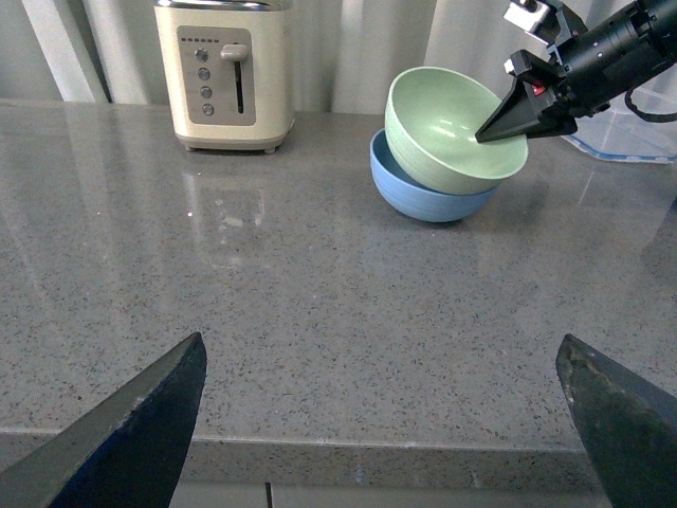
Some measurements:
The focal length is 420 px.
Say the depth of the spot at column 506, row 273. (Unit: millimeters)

363mm.

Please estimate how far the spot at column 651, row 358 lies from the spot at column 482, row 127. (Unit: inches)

Around 10.1in, point to point.

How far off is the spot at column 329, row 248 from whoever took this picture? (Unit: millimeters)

383mm, roughly.

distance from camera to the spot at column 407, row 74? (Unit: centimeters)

41.7cm, roughly.

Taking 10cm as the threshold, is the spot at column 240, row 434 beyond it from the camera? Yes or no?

Yes

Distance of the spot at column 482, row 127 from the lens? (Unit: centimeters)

I'd say 42.9cm.

